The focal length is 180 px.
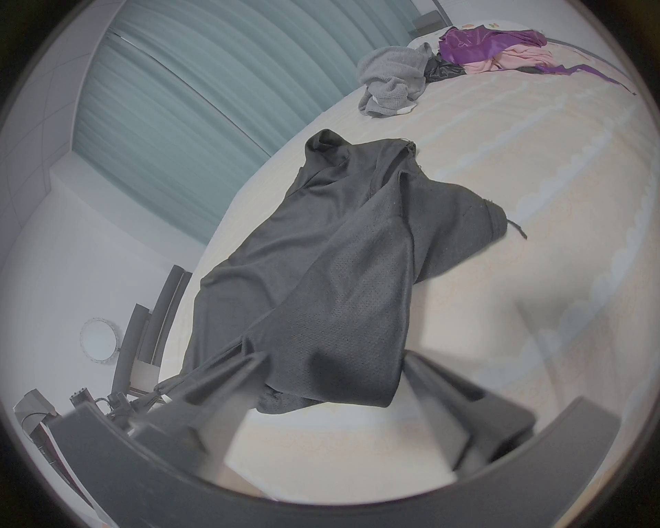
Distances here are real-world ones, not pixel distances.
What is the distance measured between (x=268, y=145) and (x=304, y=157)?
1.19 meters

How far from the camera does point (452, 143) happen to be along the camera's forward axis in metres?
0.15

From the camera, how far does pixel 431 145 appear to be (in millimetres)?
165

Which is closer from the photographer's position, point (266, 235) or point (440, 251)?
point (440, 251)

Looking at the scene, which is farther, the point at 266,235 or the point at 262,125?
the point at 262,125

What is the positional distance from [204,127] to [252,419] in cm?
190.2

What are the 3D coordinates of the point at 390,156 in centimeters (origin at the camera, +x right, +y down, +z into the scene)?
(6.9, -12.2, 17.6)

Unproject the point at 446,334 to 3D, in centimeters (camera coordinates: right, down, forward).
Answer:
(6.7, 4.0, 8.7)

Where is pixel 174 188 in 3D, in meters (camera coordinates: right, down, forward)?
(-1.723, -0.839, 1.483)

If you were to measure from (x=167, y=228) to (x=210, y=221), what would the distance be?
2.182 ft

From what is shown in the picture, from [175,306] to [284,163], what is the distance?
2.14m

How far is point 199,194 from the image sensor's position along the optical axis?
160.0cm

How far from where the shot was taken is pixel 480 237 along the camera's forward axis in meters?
0.10

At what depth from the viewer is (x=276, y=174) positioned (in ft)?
1.92

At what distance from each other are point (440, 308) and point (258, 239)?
0.31m

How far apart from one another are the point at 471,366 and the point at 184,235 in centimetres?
284.4

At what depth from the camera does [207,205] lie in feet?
5.67

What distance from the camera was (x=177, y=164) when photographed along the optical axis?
1.28m

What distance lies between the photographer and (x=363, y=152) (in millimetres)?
228

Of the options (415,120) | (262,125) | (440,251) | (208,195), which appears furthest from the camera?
(208,195)

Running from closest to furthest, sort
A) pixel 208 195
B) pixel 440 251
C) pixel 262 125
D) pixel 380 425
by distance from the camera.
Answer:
pixel 380 425
pixel 440 251
pixel 262 125
pixel 208 195

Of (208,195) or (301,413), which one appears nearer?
(301,413)

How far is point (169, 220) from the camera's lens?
5.944ft
